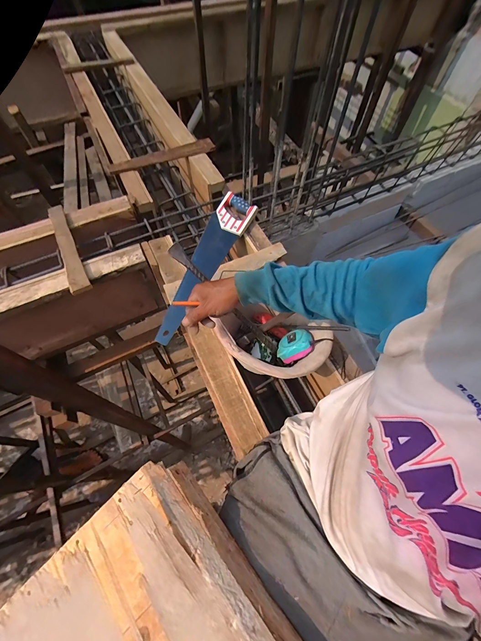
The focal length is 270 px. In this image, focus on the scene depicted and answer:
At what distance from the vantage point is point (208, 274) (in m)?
0.795

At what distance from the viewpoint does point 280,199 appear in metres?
1.149

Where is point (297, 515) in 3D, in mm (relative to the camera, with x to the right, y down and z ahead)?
(90, 308, 429)

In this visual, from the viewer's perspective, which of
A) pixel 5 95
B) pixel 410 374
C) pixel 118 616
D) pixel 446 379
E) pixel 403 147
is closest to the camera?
pixel 446 379

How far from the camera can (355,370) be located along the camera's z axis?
2.202 feet

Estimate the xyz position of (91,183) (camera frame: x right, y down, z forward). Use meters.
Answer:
(-0.833, -0.767, 1.515)

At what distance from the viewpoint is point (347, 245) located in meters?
1.582

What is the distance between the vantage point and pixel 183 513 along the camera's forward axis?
1.340ft

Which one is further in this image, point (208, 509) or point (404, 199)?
point (404, 199)

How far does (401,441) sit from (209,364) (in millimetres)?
477

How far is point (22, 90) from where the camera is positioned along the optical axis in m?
1.749

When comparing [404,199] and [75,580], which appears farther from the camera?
[404,199]

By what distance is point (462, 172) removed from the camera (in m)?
1.648

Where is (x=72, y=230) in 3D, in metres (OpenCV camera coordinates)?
(-0.540, -0.289, 0.875)

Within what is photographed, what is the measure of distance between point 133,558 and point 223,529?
137 millimetres

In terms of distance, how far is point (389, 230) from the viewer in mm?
1570

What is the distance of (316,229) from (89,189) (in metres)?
1.237

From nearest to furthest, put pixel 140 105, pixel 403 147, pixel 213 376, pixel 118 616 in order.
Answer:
pixel 118 616, pixel 213 376, pixel 403 147, pixel 140 105

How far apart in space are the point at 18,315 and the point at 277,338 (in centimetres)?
81.0

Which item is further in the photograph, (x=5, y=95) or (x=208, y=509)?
(x=5, y=95)

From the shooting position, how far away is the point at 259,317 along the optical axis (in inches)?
28.48

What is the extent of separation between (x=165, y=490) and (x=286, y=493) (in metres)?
0.196

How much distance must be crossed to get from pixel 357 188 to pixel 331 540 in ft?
4.579
